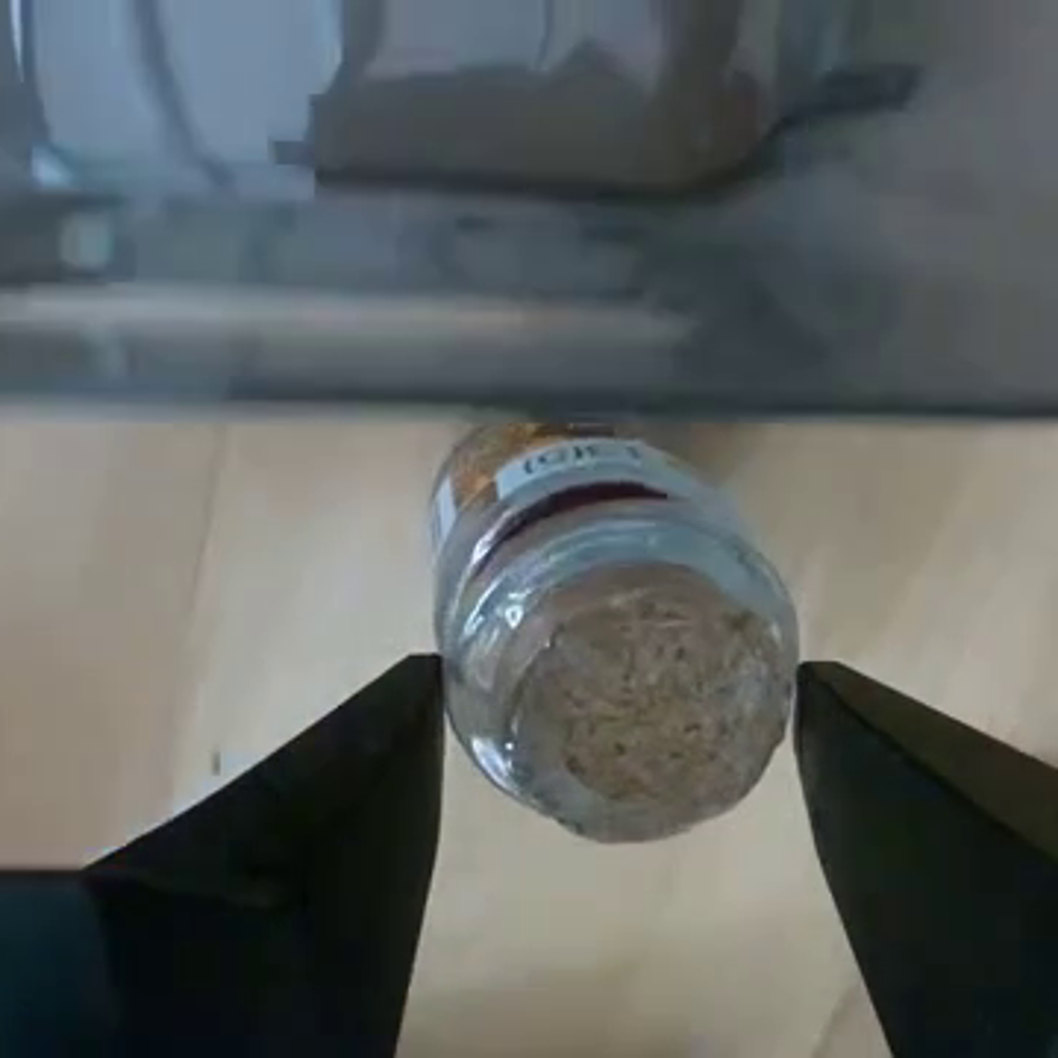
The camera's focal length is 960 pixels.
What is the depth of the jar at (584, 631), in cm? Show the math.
True size ≈ 3.4 cm
Edge pixels: (436, 631), (794, 631)
Apparent size = 794 − 436 = 358 px
Depth = focal length × true size ÷ apparent size = 960 × 3.4 ÷ 358 = 9.1 cm
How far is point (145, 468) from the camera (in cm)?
14.0
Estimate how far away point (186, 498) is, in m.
0.142
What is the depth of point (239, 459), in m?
0.140
